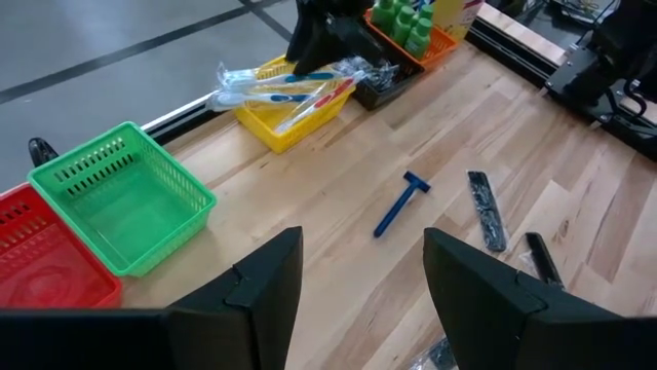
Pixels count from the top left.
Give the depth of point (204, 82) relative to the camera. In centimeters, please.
165.9 centimeters.
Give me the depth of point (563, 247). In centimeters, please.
45.6 centimeters.
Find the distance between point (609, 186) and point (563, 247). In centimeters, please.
17.8 centimeters.
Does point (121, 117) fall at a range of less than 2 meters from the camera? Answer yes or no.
Yes.
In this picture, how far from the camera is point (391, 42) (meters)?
0.549 meters.
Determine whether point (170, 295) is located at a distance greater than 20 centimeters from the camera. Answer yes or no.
Yes.
